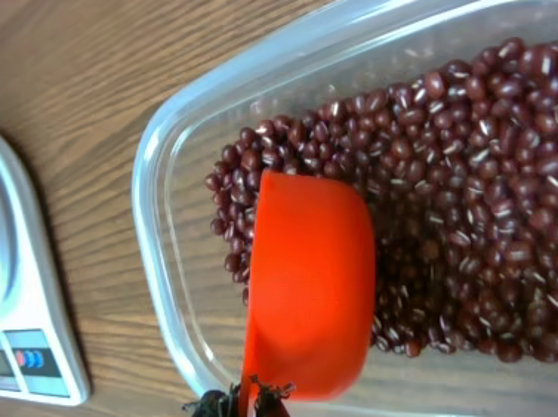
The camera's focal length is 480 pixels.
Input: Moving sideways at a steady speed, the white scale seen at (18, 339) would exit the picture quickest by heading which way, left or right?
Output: Left
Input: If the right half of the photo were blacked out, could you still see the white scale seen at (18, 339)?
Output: Yes
